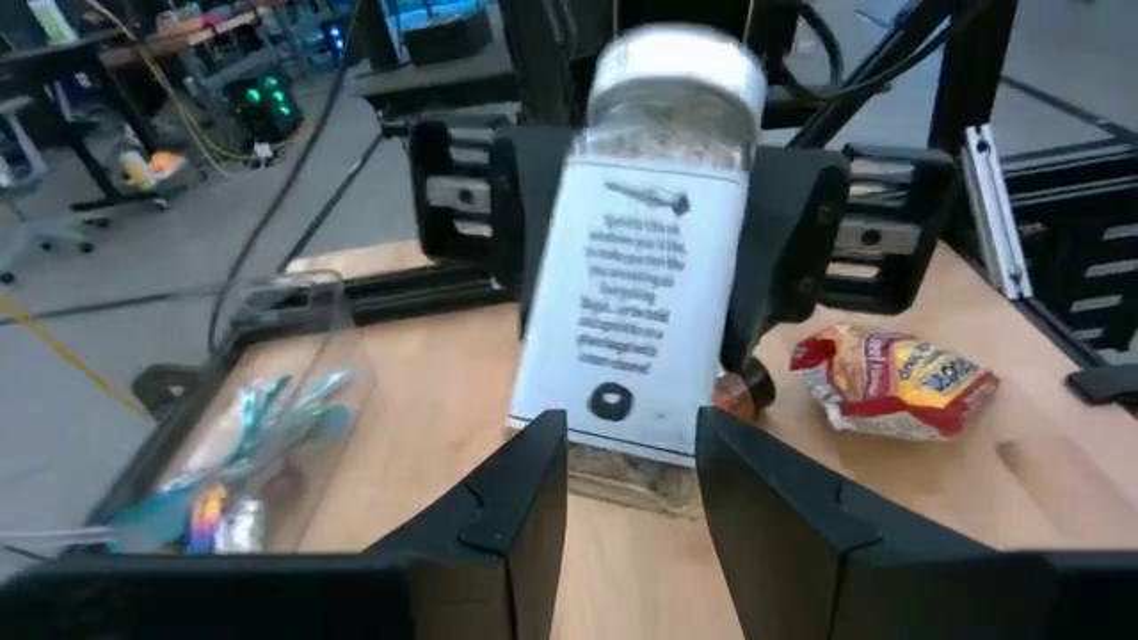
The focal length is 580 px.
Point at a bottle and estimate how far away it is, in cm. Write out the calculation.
Pixel: (626, 322)
Opposite edges: (553, 217), (734, 255)
Size in pixels = sqrt((734 - 553)**2 + (255 - 217)**2) = 185 px
True size ~ 3.9 cm
Distance = focal length * true size / size in pixels = 580 * 3.9 / 185 = 12.2 cm
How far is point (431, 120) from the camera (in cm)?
19.9
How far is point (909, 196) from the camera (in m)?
0.184
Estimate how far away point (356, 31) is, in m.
0.891
